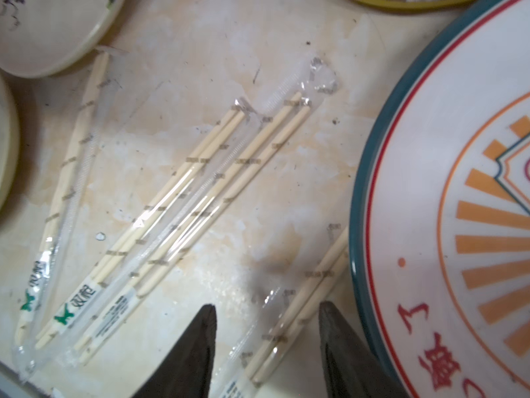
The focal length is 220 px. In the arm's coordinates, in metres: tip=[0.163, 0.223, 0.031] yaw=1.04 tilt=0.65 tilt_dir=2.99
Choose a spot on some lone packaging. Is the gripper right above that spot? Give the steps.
Lone packaging: pixel (252, 340)
Where the gripper would land: (278, 305)
Gap right in the picture ≈ -0.014 m
Gap up in the picture ≈ -0.019 m
Picture right, in the arm's axes = (cos(yaw), sin(yaw)) = (cos(1.04), sin(1.04)) = (0.506, 0.862)
Picture up, in the arm's axes = (-sin(yaw), cos(yaw)) = (-0.862, 0.506)
Move = gap right × picture right + gap up × picture up = -0.014 × (0.506, 0.862) + (-0.019) × (-0.862, 0.506) = (0.009, -0.022) m
New position = tip + move = (0.163, 0.223) + (0.009, -0.022) = (0.172, 0.201) m
Distance to move = √(0.009² + (-0.022)²) = 0.024 m
Lined up (within 0.02 m)? 0.024 ≥ 0.02, so no
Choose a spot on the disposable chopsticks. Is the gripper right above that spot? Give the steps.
Disposable chopsticks: pixel (306, 292)
Where the gripper would land: (278, 305)
Gap right in the picture ≈ 0.015 m
Gap up in the picture ≈ 0.006 m
Picture right, in the arm's axes = (cos(yaw), sin(yaw)) = (cos(1.04), sin(1.04)) = (0.506, 0.862)
Picture up, in the arm's axes = (-sin(yaw), cos(yaw)) = (-0.862, 0.506)
Move = gap right × picture right + gap up × picture up = 0.015 × (0.506, 0.862) + 0.006 × (-0.862, 0.506) = (0.002, 0.016) m
New position = tip + move = (0.163, 0.223) + (0.002, 0.016) = (0.165, 0.239) m
Distance to move = √(0.002² + 0.016²) = 0.016 m
Lined up (within 0.02 m)? 0.016 < 0.02, so yes
